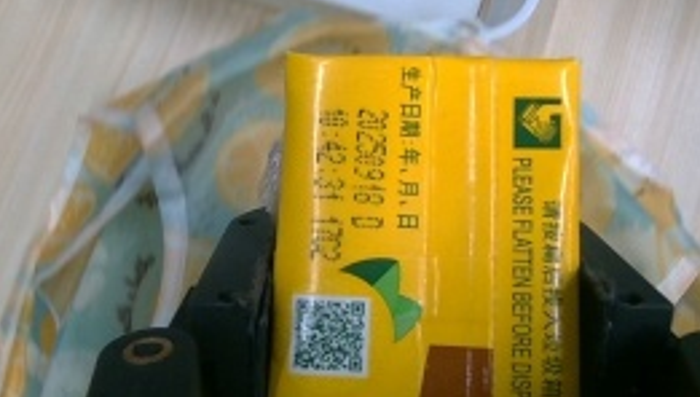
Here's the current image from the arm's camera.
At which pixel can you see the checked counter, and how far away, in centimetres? Checked counter not visible
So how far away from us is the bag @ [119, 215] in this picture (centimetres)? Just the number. 19.5
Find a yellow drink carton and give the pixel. [427, 296]
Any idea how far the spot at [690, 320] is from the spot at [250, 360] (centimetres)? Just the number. 18.4
